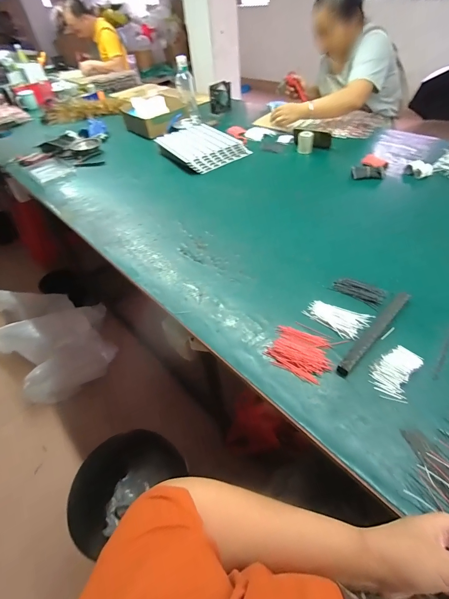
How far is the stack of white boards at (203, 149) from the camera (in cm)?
116.7
